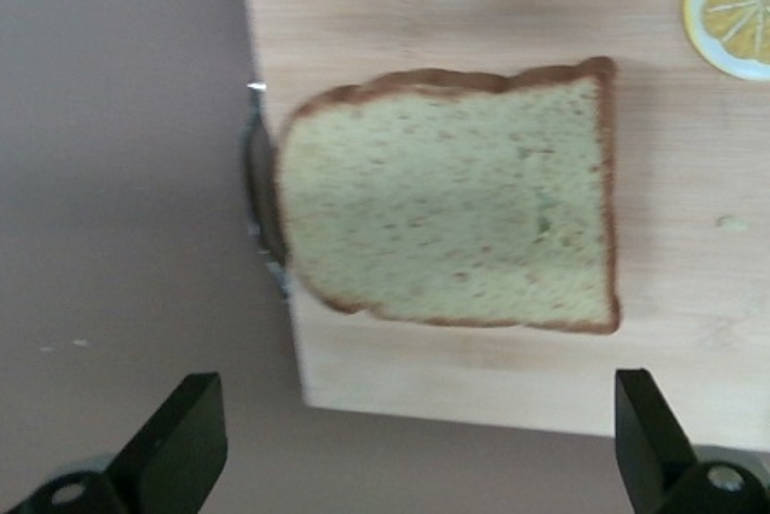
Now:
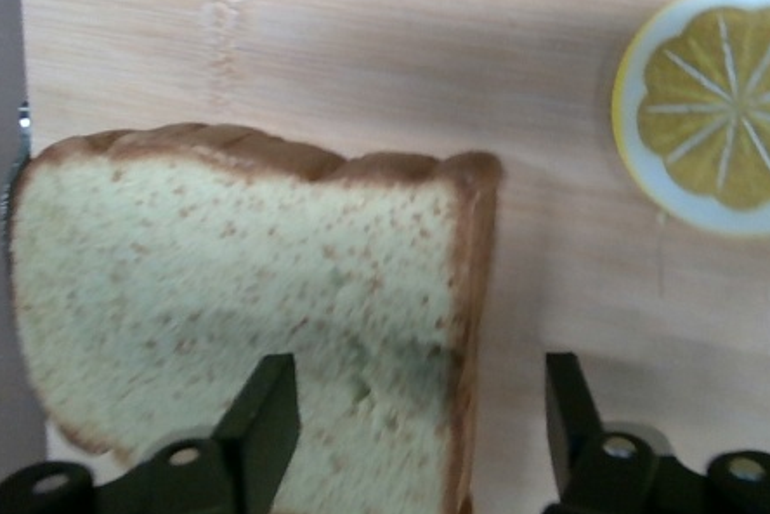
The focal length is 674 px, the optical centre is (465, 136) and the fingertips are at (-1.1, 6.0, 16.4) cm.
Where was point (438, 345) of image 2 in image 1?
[594, 183]
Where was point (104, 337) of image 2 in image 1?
[355, 229]
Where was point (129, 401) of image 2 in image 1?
[376, 269]
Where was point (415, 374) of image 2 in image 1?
[580, 205]
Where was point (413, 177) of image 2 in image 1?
[567, 78]
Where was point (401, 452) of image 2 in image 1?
[575, 259]
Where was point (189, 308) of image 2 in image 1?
[418, 195]
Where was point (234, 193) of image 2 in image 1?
[445, 111]
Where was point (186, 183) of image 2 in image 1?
[408, 110]
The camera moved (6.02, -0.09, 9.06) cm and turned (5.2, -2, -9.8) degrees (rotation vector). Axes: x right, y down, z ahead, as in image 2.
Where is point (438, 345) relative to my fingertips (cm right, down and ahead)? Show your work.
Same point in image 1: (594, 183)
Lens distortion: small
With the camera's turn undone = (594, 183) rotated by (-5.2, 2, 9.8) degrees = (605, 269)
Disparity in x = 605 - 438 = 167 px
Pixels from centre = 605 - 465 = 140 px
Depth = (focal length × move right - pixels from centre × move ahead) / disparity = (674 × 6.02 - 140 × 9.06) / 167 = (4057.48 - 1268.4) / 167 = 2789.08 / 167 = 16.7 cm
Right of the camera = (x - centre x) × depth / focal length = (438 - 465) × 16.7 / 674 = -0.7 cm
Down from the camera = (y - centre y) × depth / focal length = (345 - 136) × 16.7 / 674 = 5.2 cm
Offset = (right, down, depth) - fingertips = (-0.7, 5.2, 16.7) - (-1.1, 6.0, 16.4) = (0.4, -0.8, 0.3) cm
Between the fingers? yes
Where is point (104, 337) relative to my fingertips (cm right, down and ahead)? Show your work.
Same point in image 1: (355, 229)
Lens distortion: small
With the camera's turn undone = (355, 229) rotated by (-5.2, 2, 9.8) degrees = (358, 273)
Disparity in x = 358 - 104 = 254 px
Pixels from centre = 358 - 465 = -107 px
Depth = (focal length × move right - pixels from centre × move ahead) / disparity = (674 × 6.02 - (-107) × 9.06) / 254 = (4057.48 - (-969.42)) / 254 = 5026.9 / 254 = 19.8 cm
Right of the camera = (x - centre x) × depth / focal length = (104 - 465) × 19.8 / 674 = -10.6 cm
Down from the camera = (y - centre y) × depth / focal length = (337 - 136) × 19.8 / 674 = 5.9 cm
Offset = (right, down, depth) - fingertips = (-10.6, 5.9, 19.8) - (-1.1, 6.0, 16.4) = (-9.5, -0.1, 3.4) cm
Between the fingers? no
